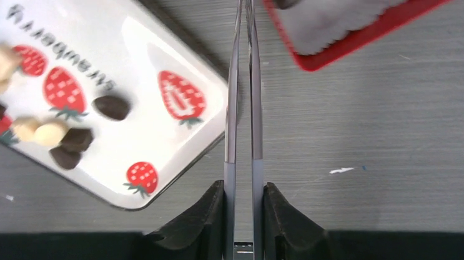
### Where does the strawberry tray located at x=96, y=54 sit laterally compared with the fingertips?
left by 150 millimeters

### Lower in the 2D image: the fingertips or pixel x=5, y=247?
pixel x=5, y=247

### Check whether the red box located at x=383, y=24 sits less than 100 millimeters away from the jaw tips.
no

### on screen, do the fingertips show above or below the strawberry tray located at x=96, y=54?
below

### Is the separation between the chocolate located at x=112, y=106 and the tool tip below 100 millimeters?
no

